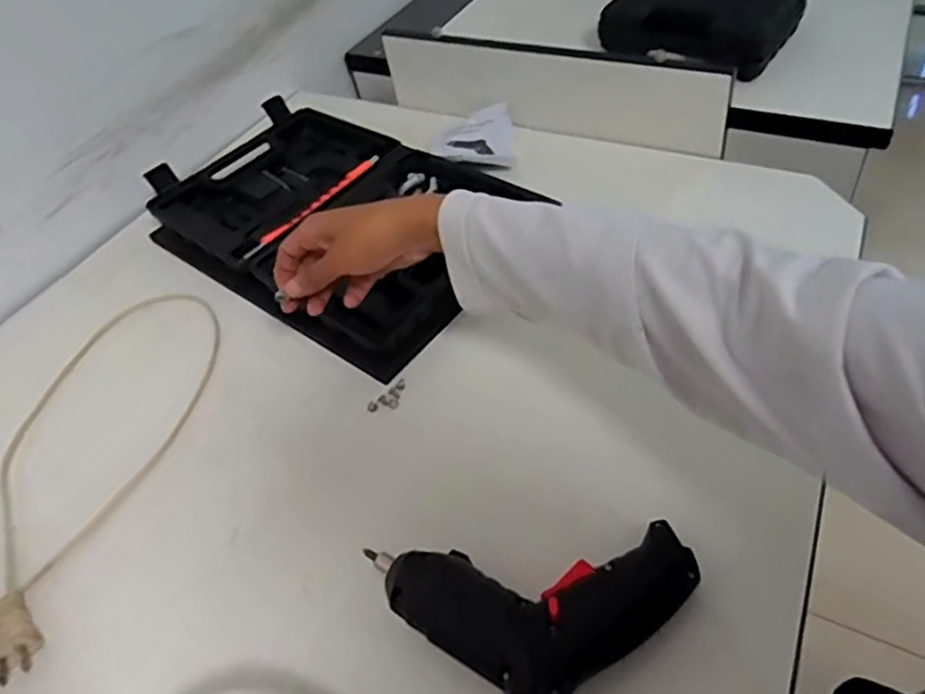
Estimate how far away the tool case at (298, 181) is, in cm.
64.2
